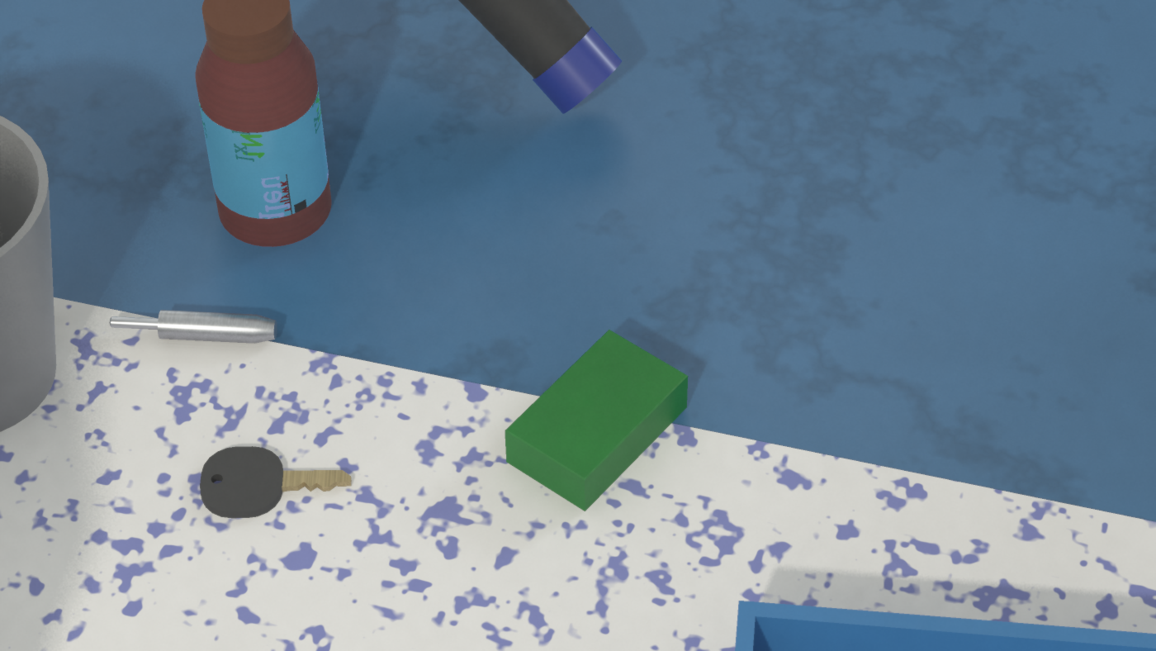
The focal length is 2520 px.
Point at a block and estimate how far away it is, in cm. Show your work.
Pixel: (596, 420)
Edge pixels: (535, 480), (657, 357)
Apparent span = √((657 − 535)² + (480 − 357)²) = 173 px
True span ≈ 6.0 cm
Depth = focal length × true span / apparent span = 2520 × 6.0 / 173 = 87.4 cm
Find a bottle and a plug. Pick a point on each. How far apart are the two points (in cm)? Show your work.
Bottle: at (262, 123), depth ≈ 87.6 cm
Plug: at (204, 326), depth ≈ 88.5 cm
Offset in the image plane ≈ 7.4 cm
Depth offset = 88.5 − 87.6 = 0.9 cm
Total distance = √(offset in the image plane² + depth offset²) = √(7.4² + 0.9²) = 7.5 cm
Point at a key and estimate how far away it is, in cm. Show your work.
Pixel: (256, 482)
Edge pixels: (200, 482), (351, 482)
Apparent span = 351 − 200 = 151 px
True span ≈ 5.1 cm
Depth = focal length × true span / apparent span = 2520 × 5.1 / 151 = 85.1 cm
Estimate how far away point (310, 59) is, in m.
0.884
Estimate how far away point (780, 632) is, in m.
0.777
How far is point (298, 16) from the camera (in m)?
1.006
